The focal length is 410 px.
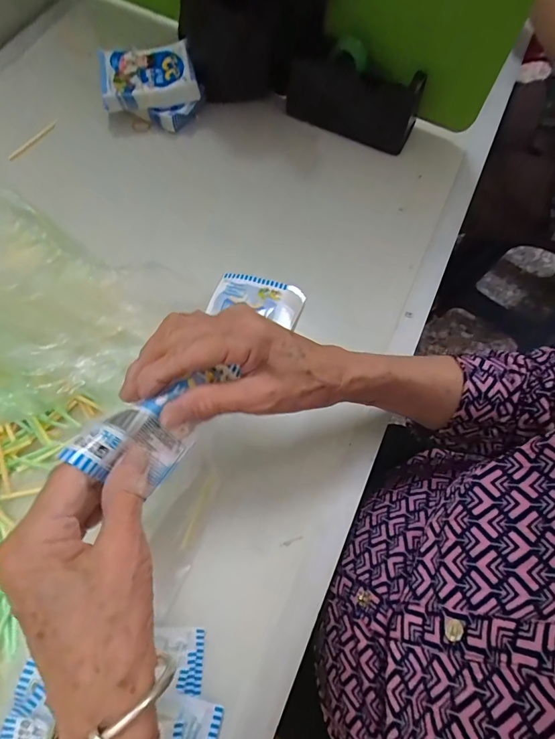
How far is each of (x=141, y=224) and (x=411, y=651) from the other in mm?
597

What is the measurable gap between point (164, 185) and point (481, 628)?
58.2 cm

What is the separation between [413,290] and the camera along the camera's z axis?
47.1 cm

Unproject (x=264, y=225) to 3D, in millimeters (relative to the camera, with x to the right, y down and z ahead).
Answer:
(-19, -208, 591)

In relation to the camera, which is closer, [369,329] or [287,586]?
[287,586]

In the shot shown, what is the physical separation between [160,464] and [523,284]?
1269 mm

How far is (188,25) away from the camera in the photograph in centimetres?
44.6

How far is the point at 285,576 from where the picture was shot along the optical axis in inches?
12.69

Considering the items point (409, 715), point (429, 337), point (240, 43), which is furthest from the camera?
point (429, 337)

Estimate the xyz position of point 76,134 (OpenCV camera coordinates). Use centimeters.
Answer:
(-25.4, -29.7, 51.9)

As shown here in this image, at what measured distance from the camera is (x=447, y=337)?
45.00 inches

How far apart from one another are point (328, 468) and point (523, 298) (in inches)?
44.38

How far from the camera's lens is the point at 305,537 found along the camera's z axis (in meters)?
0.332

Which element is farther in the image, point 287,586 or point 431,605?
point 287,586

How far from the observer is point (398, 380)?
0.931ft

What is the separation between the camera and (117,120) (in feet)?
1.627

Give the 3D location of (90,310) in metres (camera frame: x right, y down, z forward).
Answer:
(-0.148, -0.046, 0.325)

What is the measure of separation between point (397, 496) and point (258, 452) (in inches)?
5.58

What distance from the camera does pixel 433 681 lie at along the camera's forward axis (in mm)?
247

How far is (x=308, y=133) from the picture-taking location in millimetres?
500

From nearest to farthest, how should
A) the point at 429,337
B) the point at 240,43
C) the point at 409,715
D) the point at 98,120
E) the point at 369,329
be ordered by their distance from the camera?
the point at 409,715 < the point at 240,43 < the point at 98,120 < the point at 369,329 < the point at 429,337

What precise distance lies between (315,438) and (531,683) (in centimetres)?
20.7
